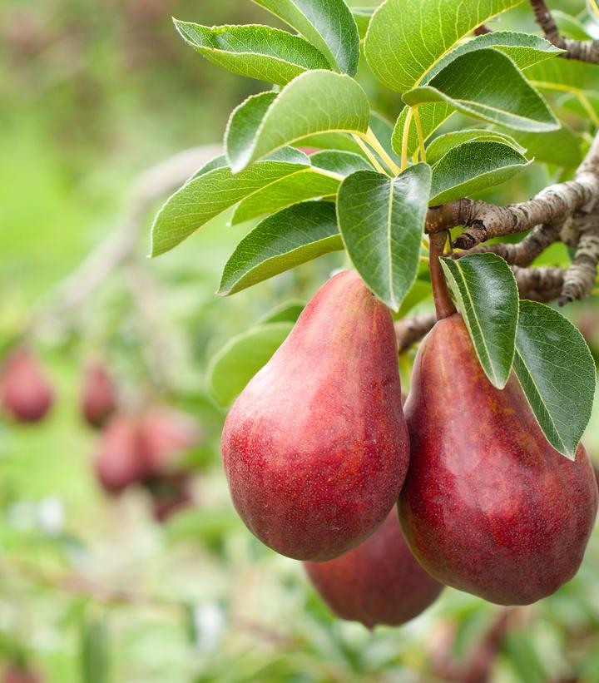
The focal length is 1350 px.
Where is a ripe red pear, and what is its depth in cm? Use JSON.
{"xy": [322, 428], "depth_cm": 48.5}
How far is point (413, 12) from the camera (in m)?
0.484
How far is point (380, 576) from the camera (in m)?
0.590
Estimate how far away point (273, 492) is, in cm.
48.8
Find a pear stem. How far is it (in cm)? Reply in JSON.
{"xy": [439, 277], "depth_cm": 51.7}
